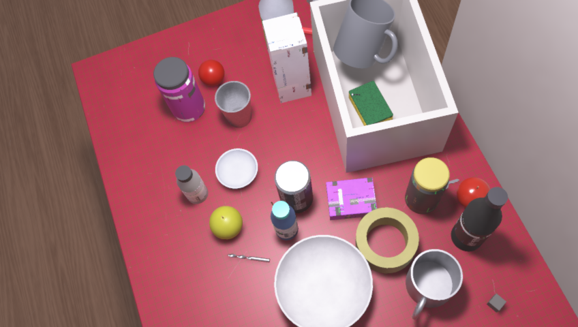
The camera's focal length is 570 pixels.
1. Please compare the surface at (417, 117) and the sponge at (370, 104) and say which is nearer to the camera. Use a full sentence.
Comparing the surface at (417, 117) with the sponge at (370, 104), the nearer to the camera is the surface at (417, 117).
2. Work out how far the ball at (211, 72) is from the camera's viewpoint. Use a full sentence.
Along the camera's viewing axis, the ball at (211, 72) is 121.5 centimetres out.
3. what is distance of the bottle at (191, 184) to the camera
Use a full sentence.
In this image, the depth of the bottle at (191, 184) is roughly 107.8 centimetres.
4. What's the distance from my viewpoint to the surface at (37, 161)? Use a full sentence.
The surface at (37, 161) appears at a camera distance of 224.2 centimetres.
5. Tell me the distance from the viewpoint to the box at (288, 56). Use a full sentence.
The distance from the camera to the box at (288, 56) comes out to 107.9 centimetres.
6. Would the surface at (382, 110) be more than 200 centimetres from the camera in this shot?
No
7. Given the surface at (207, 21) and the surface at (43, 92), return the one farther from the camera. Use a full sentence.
Given the surface at (207, 21) and the surface at (43, 92), the farther one from the lens is the surface at (43, 92).
